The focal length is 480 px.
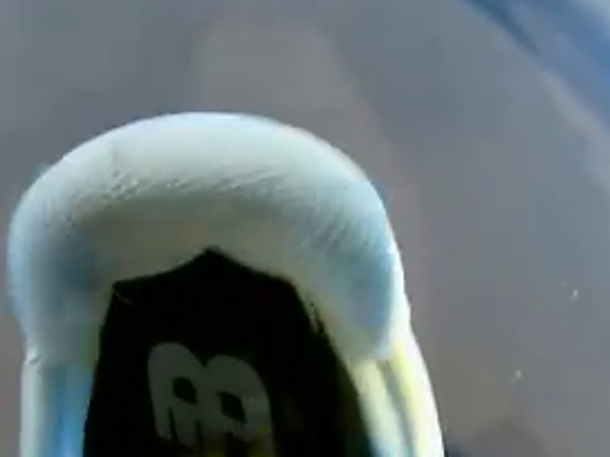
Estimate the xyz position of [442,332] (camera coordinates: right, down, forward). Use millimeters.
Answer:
(53, 38, 171)

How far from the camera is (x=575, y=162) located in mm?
220

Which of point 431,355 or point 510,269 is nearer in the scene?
point 431,355

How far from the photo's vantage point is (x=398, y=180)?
19.0 centimetres

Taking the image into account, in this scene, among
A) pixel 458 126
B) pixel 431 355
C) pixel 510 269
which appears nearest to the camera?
pixel 431 355

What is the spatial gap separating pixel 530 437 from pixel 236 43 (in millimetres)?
209

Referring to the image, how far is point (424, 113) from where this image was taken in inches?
8.14

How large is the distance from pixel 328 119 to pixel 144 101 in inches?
2.98

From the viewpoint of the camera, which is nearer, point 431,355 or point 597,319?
point 431,355

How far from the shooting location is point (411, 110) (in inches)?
8.09

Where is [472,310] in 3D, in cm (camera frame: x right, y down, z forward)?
(6.6, 3.1, 17.7)

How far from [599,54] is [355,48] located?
0.636 feet

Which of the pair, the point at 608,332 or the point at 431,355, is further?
the point at 608,332

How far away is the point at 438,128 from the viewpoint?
20.5cm

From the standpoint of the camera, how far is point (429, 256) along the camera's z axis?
7.13 inches

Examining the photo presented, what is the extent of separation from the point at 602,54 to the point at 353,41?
0.197 metres

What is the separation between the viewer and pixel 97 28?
0.191m

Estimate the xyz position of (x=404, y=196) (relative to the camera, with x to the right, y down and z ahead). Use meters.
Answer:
(0.040, -0.013, 0.188)

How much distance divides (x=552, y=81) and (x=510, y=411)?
183mm

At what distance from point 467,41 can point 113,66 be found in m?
0.180

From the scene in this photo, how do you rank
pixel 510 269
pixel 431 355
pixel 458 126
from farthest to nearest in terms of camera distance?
pixel 458 126, pixel 510 269, pixel 431 355

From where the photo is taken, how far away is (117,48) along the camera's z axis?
18.8 cm

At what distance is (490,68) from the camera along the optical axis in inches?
9.03
